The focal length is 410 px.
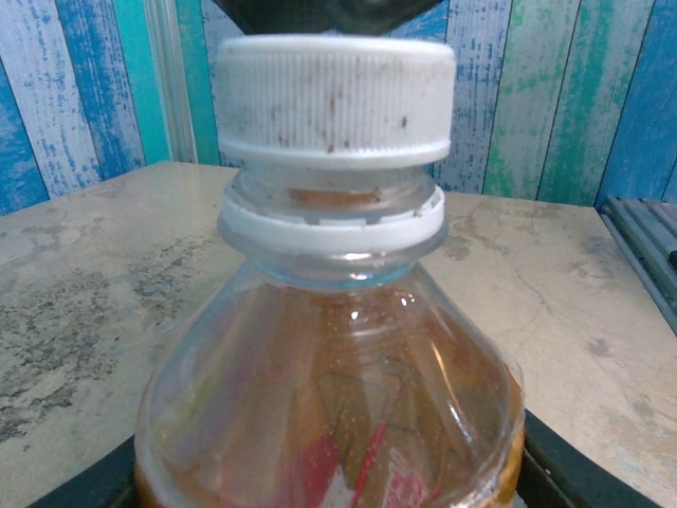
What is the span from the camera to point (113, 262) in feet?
1.309

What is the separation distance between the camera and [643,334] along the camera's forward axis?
0.306 metres

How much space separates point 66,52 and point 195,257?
15.95 inches

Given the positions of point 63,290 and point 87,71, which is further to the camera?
point 87,71

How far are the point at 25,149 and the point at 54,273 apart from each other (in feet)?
0.870

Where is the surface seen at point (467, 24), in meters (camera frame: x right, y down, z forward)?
(0.174, -0.316, 0.564)

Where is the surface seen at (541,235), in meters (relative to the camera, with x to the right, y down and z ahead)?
(0.229, -0.022, 0.470)

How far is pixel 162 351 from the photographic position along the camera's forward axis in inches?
11.19

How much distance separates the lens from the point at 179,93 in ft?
2.441

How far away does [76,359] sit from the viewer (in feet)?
0.901

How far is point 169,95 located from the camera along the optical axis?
74.2 centimetres

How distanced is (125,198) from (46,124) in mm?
146

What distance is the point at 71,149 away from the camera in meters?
0.595

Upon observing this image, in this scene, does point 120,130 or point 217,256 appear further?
point 120,130

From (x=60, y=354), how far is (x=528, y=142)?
2.019 feet

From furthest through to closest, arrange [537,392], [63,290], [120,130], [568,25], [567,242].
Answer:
[120,130]
[568,25]
[567,242]
[63,290]
[537,392]

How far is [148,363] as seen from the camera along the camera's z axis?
0.896 feet
